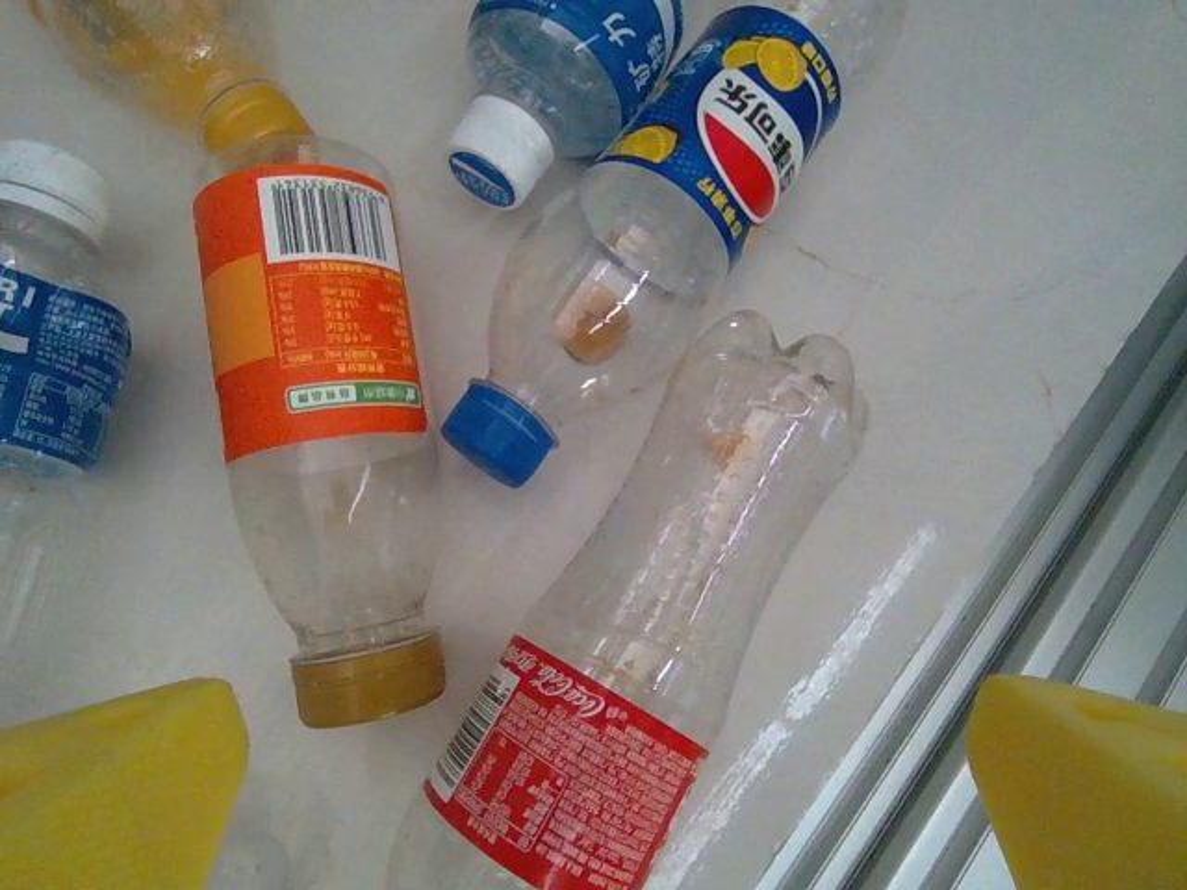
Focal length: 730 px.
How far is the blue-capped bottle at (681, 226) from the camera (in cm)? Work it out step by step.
Physical size ≈ 5.2 cm
Edges: (596, 163), (733, 264)
Apparent size = √((733 - 596)² + (264 - 163)²) = 170 px
Depth = focal length · physical size / apparent size = 730 · 5.2 / 170 = 22.3 cm
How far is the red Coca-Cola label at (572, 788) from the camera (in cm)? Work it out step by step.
Physical size ≈ 5.6 cm
Edges: (463, 722), (660, 841)
Apparent size = √((660 - 463)² + (841 - 722)²) = 230 px
Depth = focal length · physical size / apparent size = 730 · 5.6 / 230 = 17.8 cm
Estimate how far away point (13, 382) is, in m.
0.181
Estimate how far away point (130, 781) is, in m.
0.074
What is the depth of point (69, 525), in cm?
22.1
